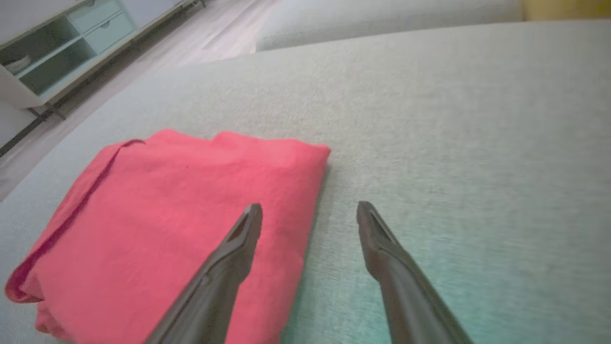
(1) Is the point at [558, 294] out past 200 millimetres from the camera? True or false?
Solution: False
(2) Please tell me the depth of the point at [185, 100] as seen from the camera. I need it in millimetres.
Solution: Roughly 319 millimetres
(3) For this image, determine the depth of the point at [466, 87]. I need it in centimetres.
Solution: Roughly 19.0 centimetres
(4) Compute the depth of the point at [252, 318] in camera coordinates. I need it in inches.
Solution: Roughly 4.5 inches
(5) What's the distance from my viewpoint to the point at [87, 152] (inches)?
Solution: Roughly 12.5 inches
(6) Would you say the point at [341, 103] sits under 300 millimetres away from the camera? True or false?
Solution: True
